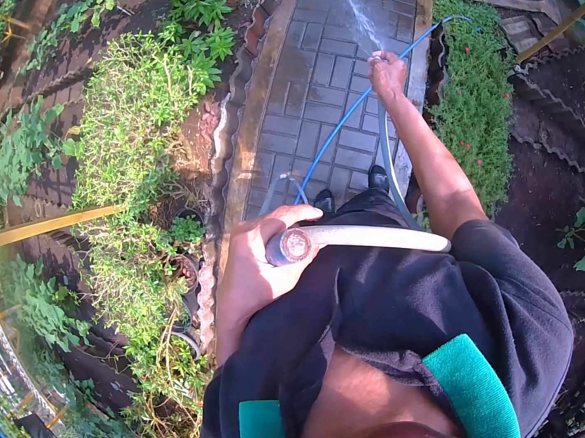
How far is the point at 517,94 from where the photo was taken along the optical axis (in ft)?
3.414

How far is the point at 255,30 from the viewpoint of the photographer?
106.3 centimetres

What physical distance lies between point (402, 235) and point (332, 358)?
122 millimetres

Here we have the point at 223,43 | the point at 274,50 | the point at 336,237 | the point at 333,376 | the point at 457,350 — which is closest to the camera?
the point at 457,350

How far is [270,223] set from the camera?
0.218 m

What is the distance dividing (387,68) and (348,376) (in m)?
0.467

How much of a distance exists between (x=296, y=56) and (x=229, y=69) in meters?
0.368

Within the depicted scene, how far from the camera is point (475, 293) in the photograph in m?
0.156

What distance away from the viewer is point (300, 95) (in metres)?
1.200

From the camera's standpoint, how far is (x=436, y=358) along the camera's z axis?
0.392 ft

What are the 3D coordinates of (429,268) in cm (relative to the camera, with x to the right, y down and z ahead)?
(11.6, 4.4, 19.1)

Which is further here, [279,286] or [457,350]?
[279,286]

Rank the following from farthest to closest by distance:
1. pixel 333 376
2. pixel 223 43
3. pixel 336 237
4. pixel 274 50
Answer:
pixel 274 50
pixel 223 43
pixel 336 237
pixel 333 376

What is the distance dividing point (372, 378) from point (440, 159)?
31.1 centimetres

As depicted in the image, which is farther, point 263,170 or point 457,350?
point 263,170

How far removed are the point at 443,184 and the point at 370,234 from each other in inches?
7.55

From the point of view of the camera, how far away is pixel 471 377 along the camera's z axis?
0.323 feet

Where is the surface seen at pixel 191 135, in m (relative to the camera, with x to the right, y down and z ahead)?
(-0.573, -0.459, 1.283)

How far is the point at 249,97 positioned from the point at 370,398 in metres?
1.372

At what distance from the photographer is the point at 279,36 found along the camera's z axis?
1.141 m

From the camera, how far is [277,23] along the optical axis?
1.120 m

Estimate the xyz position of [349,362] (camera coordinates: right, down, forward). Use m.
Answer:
(0.040, 0.109, 0.165)

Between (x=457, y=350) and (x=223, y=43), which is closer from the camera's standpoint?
(x=457, y=350)
